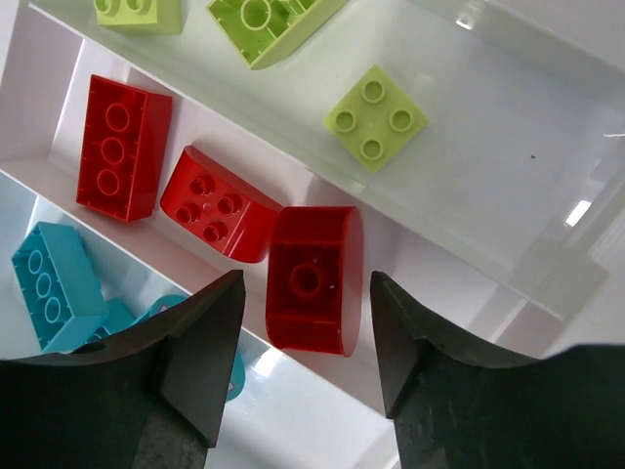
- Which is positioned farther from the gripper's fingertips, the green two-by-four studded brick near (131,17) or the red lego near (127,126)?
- the green two-by-four studded brick
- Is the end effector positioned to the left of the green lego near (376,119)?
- yes
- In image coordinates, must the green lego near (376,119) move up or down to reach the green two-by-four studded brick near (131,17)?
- up
